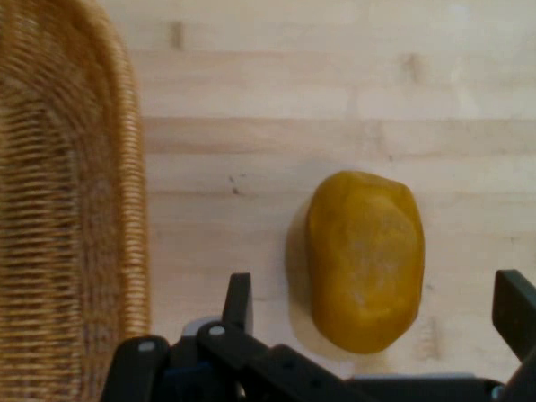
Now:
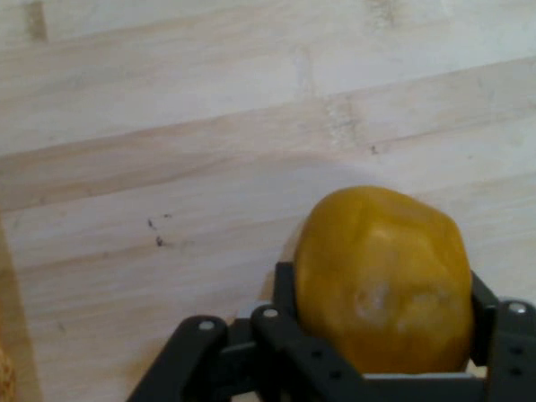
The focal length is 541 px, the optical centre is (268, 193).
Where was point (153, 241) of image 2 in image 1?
[231, 190]
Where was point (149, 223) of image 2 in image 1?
[230, 178]
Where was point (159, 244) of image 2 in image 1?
[234, 192]
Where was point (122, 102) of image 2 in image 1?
[225, 97]
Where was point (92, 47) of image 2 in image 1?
[211, 59]
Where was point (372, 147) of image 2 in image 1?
[389, 156]
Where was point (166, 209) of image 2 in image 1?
[243, 171]
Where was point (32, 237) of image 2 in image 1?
[150, 172]
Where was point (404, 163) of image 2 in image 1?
[409, 171]
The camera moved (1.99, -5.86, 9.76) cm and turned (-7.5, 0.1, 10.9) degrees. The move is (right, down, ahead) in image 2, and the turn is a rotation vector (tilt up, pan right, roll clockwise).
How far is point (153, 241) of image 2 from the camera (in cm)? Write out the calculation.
Same point in image 1: (231, 190)
Lens distortion: small
Corrected for the turn = (231, 190) rotated by (7.5, -0.1, -10.9) degrees = (223, 126)
Disparity in y = 126 - 241 = -115 px
Pixels from centre = 126 - 193 = -67 px
Depth = (focal length · move down - pixels from centre · move ahead) / disparity = (541 · (-5.86) - (-67) · 9.76) / (-115) = (-3170.26 - (-653.92)) / (-115) = -2516.34 / (-115) = 21.9 cm
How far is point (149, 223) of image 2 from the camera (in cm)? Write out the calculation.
Same point in image 1: (230, 178)
Lens distortion: small
Corrected for the turn = (230, 178) rotated by (7.5, -0.1, -10.9) degrees = (220, 115)
Disparity in y = 115 - 223 = -108 px
Pixels from centre = 115 - 193 = -78 px
Depth = (focal length · move down - pixels from centre · move ahead) / disparity = (541 · (-5.86) - (-78) · 9.76) / (-108) = (-3170.26 - (-761.28)) / (-108) = -2408.98 / (-108) = 22.3 cm
